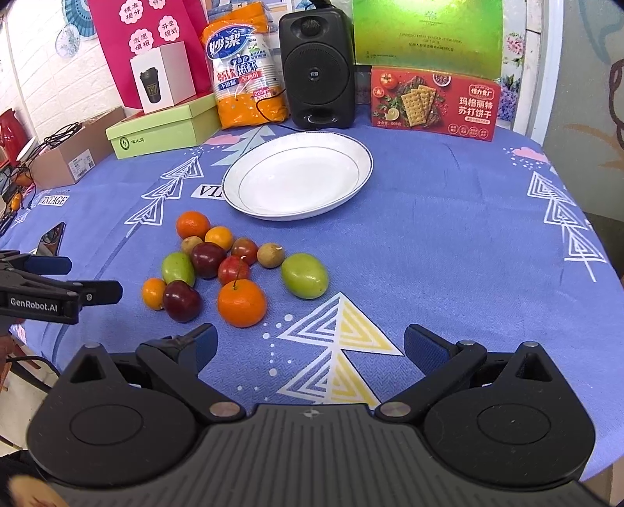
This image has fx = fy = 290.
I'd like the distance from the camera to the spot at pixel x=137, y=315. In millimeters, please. ~254 millimeters
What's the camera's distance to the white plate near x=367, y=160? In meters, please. ~0.359 meters
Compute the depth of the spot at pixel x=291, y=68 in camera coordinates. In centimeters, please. ~42.5 centimeters
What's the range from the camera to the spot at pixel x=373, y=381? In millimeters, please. ~188 millimeters
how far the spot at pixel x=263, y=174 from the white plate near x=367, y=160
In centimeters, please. ~15.0 centimeters
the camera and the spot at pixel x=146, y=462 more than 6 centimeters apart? nope
